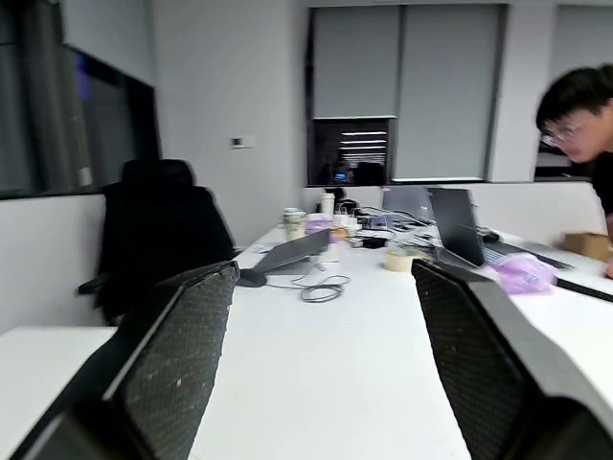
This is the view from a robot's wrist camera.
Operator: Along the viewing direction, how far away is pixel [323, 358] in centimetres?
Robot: 42.1 cm
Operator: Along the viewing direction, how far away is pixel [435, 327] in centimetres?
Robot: 8.5 cm
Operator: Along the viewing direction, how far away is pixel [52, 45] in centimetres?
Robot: 138.4 cm
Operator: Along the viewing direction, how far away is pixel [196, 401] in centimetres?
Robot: 7.2 cm
